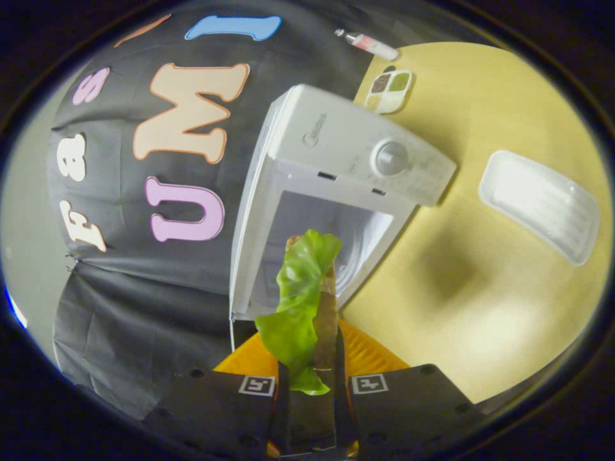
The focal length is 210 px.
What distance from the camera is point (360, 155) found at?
0.590ft

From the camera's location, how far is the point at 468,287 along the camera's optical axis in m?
0.20

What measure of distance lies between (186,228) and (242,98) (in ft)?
1.71

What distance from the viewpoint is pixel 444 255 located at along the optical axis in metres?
0.24

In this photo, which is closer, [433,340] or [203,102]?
[433,340]

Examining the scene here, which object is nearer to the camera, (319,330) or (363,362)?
(363,362)

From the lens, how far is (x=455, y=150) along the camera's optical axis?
23.0cm

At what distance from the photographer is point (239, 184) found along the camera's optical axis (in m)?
0.62

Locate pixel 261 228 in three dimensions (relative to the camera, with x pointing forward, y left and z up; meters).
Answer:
(0.248, 0.056, 0.002)

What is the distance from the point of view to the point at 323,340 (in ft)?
0.33

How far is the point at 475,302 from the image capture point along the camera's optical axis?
181 mm

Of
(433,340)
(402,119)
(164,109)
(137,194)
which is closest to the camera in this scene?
(433,340)

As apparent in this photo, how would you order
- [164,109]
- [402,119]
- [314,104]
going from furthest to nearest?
1. [164,109]
2. [402,119]
3. [314,104]

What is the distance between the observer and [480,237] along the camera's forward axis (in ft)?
0.64

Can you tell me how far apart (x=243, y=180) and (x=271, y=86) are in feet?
1.16

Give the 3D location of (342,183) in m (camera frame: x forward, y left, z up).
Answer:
(0.233, -0.041, 0.063)

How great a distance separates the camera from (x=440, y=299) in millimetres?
236

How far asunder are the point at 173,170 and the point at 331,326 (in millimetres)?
659

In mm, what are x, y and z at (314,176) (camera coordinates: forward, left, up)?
(219, -7, 68)

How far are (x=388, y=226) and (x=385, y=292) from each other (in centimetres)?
14.5

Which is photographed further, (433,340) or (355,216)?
(355,216)

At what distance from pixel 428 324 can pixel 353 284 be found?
18.3 centimetres

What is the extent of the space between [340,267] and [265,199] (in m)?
0.26
